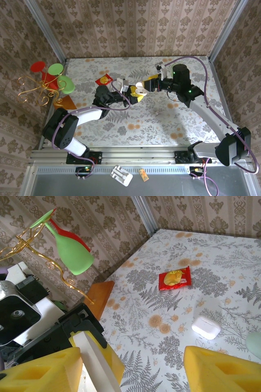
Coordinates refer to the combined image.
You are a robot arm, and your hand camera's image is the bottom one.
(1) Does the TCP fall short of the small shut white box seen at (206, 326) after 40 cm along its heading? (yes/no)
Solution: no
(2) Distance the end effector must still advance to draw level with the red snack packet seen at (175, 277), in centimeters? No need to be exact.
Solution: Roughly 41 cm ahead of the tips.
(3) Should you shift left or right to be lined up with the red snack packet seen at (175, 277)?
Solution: Going by the photo, right.
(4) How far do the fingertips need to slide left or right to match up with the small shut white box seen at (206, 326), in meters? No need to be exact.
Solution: Approximately 0.17 m to the right.
